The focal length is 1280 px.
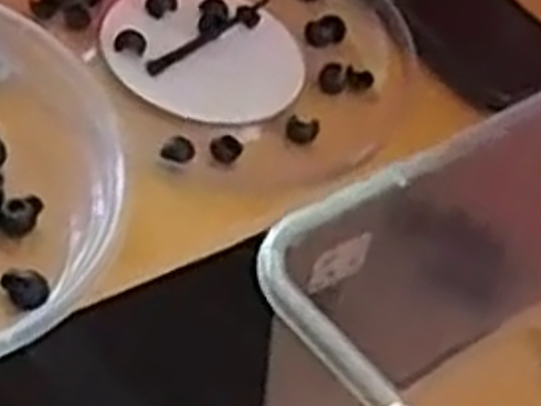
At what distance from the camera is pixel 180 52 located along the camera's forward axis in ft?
2.059

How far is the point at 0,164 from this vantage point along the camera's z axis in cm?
54.0

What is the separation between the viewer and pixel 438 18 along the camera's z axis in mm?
835

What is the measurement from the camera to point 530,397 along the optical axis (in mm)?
588

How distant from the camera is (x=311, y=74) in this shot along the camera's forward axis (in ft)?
2.135

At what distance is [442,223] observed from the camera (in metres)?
0.622

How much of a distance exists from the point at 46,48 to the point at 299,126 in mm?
126

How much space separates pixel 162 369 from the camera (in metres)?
1.011

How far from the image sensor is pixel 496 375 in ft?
1.934

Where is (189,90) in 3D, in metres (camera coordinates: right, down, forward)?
(-0.039, -0.053, 0.612)

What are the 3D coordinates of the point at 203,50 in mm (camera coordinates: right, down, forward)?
(-33, -75, 633)

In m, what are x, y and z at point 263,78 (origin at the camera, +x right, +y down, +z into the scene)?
(-0.004, -0.061, 0.631)

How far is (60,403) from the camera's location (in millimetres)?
996
